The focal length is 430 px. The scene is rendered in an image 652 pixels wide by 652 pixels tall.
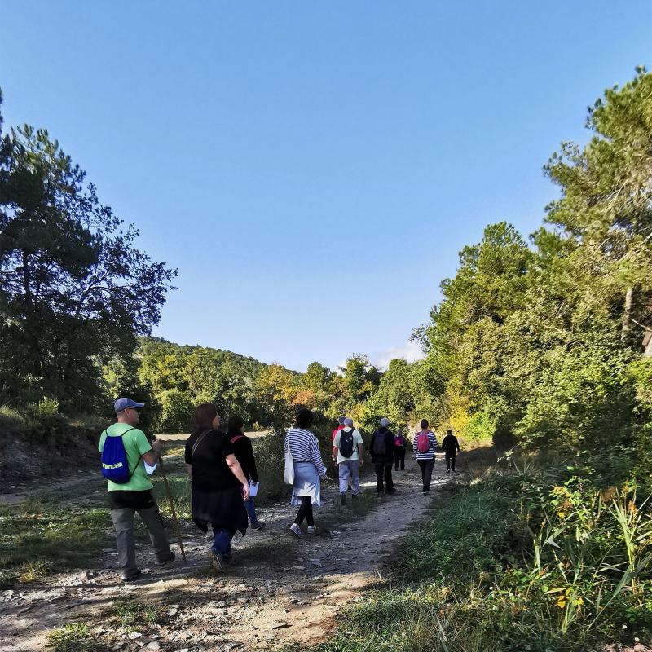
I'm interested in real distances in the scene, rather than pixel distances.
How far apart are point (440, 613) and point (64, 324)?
12506 millimetres

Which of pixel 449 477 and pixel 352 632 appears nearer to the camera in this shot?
pixel 352 632

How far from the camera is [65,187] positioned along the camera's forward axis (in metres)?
14.5

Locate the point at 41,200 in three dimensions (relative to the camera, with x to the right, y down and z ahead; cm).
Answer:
(-794, -349, 1206)

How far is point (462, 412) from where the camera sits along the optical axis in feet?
111

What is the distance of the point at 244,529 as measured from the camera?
15.8 feet

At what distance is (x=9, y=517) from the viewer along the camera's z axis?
24.0ft

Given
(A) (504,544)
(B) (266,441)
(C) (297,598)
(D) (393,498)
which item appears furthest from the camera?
(B) (266,441)

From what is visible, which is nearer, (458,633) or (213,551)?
(458,633)

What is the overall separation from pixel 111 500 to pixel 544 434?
10657 mm

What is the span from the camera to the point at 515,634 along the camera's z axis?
9.82 feet

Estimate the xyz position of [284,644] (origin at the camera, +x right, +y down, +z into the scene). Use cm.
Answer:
(-29, 227, 309)

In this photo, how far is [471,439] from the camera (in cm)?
2852

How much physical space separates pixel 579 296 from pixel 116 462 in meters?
12.7

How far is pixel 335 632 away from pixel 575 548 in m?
2.68

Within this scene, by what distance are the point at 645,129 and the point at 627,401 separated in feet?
21.3

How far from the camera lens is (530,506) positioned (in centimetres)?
499

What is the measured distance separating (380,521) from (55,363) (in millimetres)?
10440

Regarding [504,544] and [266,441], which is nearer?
[504,544]

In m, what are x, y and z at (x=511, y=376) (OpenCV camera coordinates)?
(6.48, 1.78, 15.12)

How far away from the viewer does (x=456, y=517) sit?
230 inches

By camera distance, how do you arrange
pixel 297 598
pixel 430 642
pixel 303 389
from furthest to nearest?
pixel 303 389
pixel 297 598
pixel 430 642

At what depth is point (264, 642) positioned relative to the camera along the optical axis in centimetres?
316
